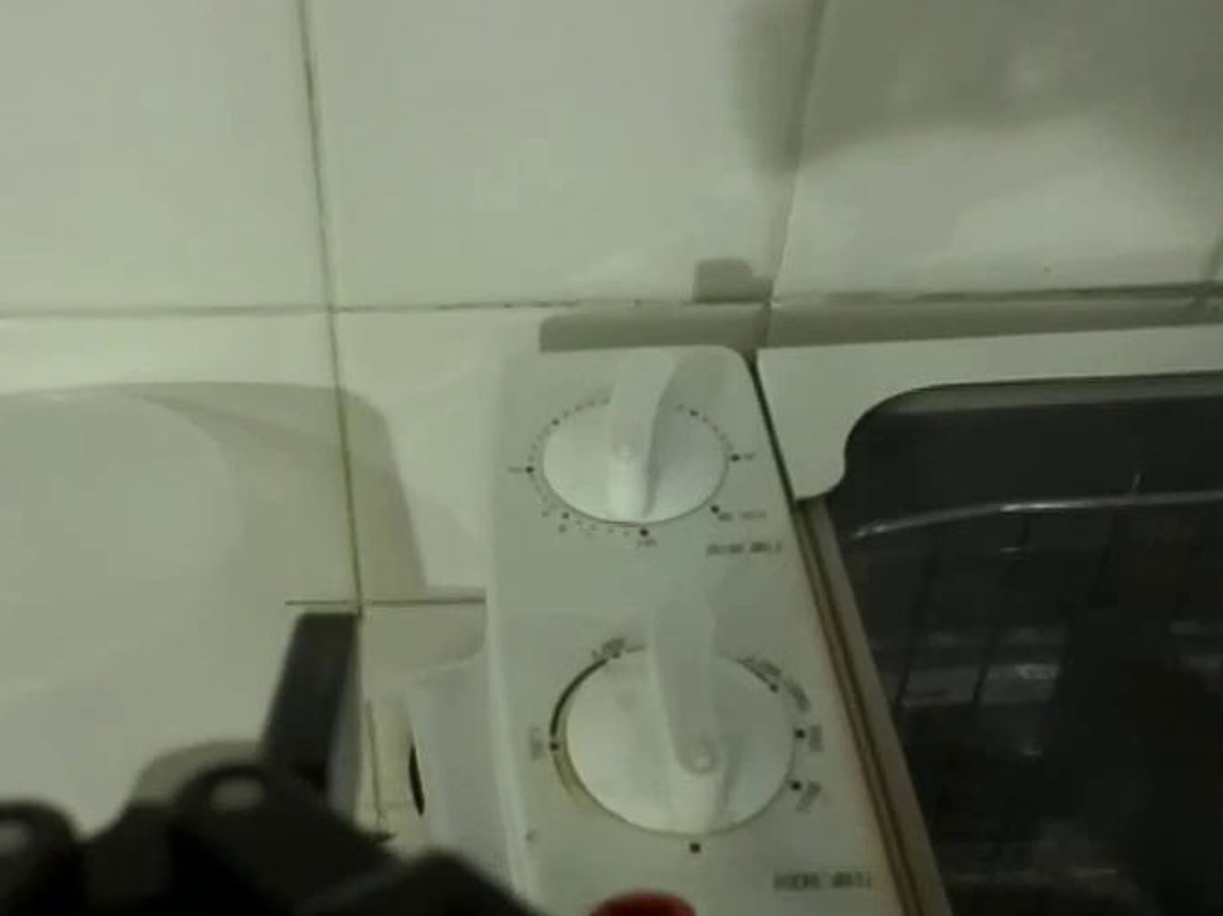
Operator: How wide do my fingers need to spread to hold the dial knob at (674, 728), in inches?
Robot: Around 1.5 in, I'd say.
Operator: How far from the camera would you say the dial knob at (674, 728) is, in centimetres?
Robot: That's 22.6 cm.
